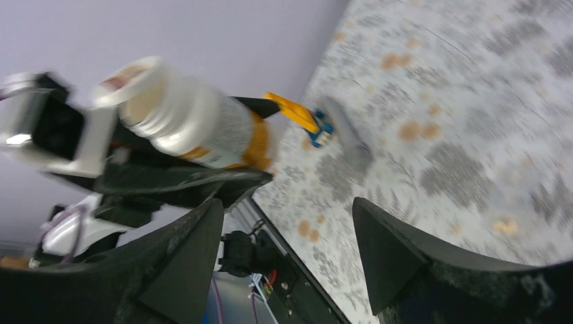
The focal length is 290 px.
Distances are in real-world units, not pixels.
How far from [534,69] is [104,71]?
2.683 ft

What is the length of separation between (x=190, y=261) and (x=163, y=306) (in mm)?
20

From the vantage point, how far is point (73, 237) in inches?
17.11

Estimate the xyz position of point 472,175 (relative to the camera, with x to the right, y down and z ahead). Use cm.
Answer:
(26.5, 1.4, 41.9)

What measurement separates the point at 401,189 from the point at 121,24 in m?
0.693

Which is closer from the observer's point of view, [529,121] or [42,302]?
[42,302]

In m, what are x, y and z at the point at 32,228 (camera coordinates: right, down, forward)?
(-0.644, 0.159, 0.726)

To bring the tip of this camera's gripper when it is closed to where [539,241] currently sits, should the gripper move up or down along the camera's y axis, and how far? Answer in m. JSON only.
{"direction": "down", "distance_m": 0.071}

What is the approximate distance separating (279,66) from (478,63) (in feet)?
1.759

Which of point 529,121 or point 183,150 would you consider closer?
point 183,150

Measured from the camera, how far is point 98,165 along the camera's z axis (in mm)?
225

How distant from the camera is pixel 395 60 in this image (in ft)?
1.981

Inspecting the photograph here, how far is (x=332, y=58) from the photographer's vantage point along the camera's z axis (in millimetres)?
781

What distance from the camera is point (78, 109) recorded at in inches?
8.72

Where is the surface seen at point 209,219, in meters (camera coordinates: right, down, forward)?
(-0.032, 0.022, 0.119)

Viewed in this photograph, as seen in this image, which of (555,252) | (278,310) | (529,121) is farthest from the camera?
(278,310)

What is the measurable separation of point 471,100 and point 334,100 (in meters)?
0.306

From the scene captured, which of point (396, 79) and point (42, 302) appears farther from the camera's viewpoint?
point (396, 79)

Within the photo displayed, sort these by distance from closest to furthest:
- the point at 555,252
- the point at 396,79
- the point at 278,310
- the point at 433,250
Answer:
the point at 433,250 → the point at 555,252 → the point at 396,79 → the point at 278,310

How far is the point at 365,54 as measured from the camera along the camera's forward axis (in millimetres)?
682

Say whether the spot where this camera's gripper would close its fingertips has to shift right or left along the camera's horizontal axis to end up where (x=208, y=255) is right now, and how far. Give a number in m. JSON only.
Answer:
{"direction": "left", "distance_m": 0.032}

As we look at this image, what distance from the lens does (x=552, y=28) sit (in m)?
0.399

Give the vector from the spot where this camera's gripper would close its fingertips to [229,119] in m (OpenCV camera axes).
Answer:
(-0.036, -0.047, 0.032)

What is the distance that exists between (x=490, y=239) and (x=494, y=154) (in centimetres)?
11.7

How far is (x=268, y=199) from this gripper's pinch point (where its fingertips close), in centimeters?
66.6

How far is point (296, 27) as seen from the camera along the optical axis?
84.5 cm

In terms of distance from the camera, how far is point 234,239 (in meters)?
0.627
